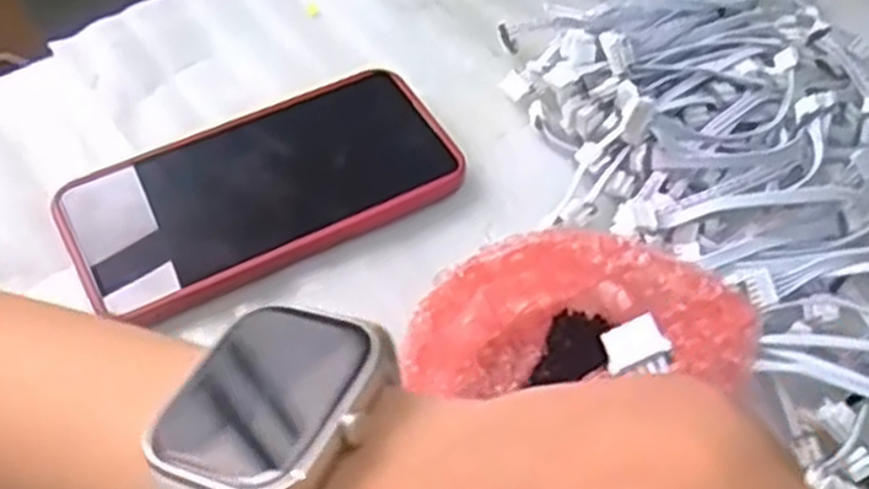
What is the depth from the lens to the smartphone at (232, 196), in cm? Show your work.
Edge pixels: (74, 269), (433, 116)
True size parallel to the image plane ≈ 16.9 cm
Apparent size = √((433 - 74)² + (269 - 116)²) = 390 px
Focal length ≈ 920 px
Depth = focal length · true size / apparent size = 920 · 16.9 / 390 = 39.9 cm
